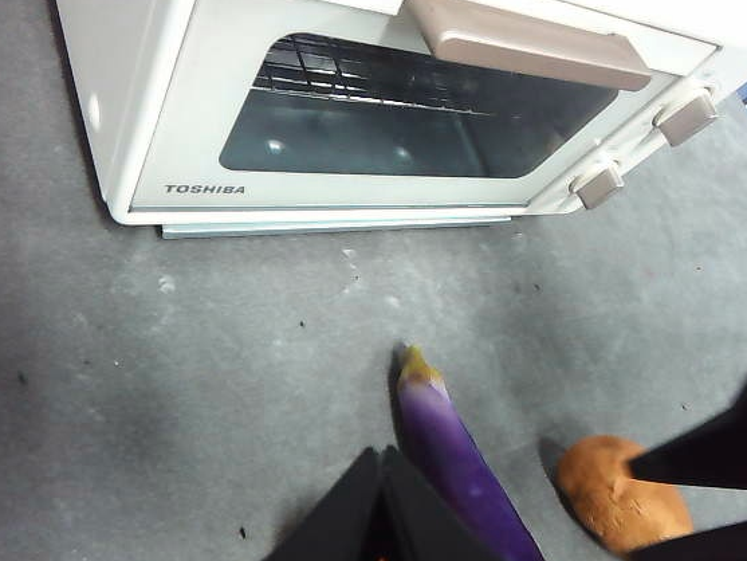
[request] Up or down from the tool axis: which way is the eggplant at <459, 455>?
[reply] down
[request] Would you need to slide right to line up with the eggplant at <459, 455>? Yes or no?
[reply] Yes.
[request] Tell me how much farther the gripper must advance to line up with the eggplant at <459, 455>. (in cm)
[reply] 18.2
